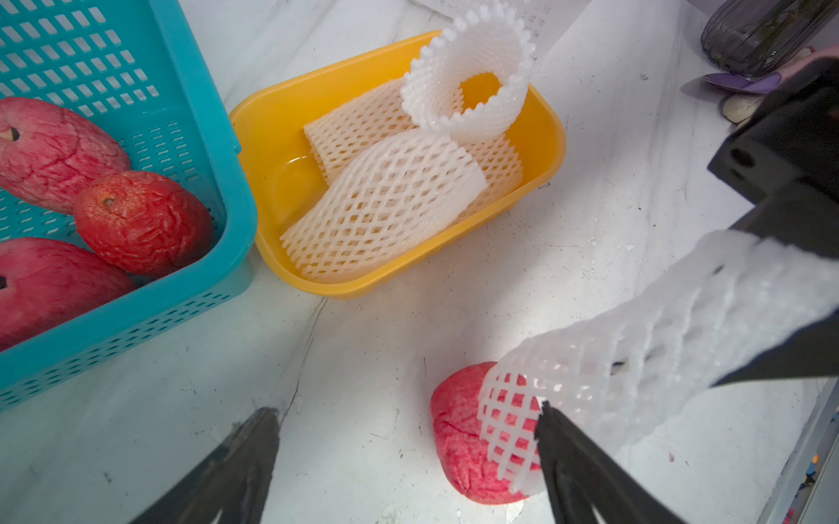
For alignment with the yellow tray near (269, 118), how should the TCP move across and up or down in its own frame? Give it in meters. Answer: left by 0.112; up by 0.075
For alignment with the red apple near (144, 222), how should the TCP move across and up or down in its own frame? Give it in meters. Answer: left by 0.167; up by 0.024
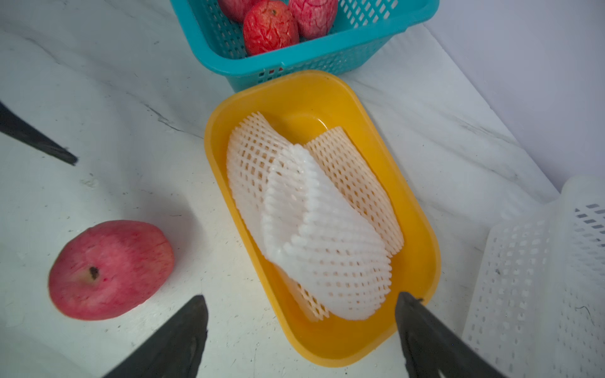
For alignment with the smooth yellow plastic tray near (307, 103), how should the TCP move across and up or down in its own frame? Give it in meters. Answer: right by 0.009; up by 0.055
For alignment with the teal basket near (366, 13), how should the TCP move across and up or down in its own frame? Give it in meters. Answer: right by 0.091; up by 0.154
